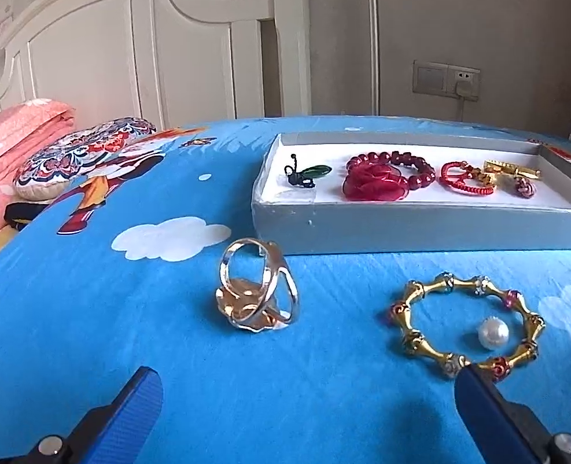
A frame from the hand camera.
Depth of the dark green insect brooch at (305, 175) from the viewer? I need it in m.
0.297m
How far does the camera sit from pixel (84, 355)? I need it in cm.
14.4cm
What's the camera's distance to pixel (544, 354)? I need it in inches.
4.7in
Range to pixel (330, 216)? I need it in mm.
190mm
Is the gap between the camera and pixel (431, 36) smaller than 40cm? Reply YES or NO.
NO
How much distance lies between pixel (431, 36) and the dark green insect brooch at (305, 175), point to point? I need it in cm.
72.3cm
